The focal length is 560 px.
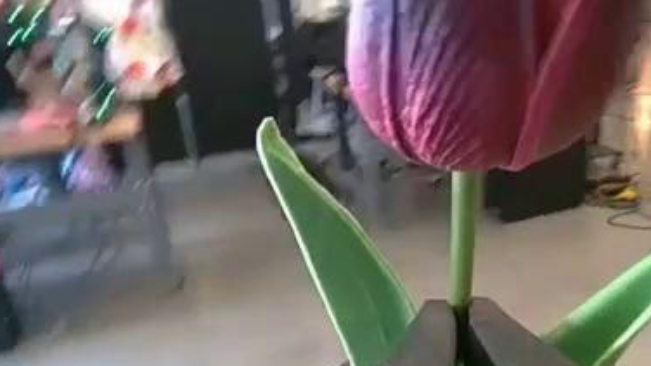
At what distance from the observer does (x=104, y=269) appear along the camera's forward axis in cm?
335.9

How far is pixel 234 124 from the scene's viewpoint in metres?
4.672

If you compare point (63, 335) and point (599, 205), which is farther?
point (599, 205)

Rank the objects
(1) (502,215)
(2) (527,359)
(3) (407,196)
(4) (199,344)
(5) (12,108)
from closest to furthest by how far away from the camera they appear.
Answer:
1. (2) (527,359)
2. (4) (199,344)
3. (5) (12,108)
4. (1) (502,215)
5. (3) (407,196)

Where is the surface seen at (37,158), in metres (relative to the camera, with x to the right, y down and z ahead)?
(-1.319, -0.103, 2.861)

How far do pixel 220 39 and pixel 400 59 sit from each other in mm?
4597

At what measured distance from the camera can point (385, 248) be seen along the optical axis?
3.239 metres

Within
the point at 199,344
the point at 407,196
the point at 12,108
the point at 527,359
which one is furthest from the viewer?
the point at 407,196

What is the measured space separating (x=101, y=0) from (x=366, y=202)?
1886mm

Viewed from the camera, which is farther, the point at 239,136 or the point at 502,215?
the point at 239,136

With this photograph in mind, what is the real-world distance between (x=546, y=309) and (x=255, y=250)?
174.8cm

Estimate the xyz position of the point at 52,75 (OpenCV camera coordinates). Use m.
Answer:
(-1.283, -0.505, 2.967)

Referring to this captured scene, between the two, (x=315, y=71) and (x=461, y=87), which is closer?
(x=461, y=87)

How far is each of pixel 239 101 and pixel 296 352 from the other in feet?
8.892

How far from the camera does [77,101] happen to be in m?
2.957

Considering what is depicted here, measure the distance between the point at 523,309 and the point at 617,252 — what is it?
2.707 ft

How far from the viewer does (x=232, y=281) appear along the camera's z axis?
3.042 m

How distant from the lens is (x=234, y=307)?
2.765 metres

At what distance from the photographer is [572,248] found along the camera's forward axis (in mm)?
2942

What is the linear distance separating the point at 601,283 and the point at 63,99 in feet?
9.021

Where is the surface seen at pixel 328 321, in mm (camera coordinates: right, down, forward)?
(18, 626, 2527)

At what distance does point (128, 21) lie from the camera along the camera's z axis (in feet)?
11.144

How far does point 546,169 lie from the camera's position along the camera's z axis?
3.395m
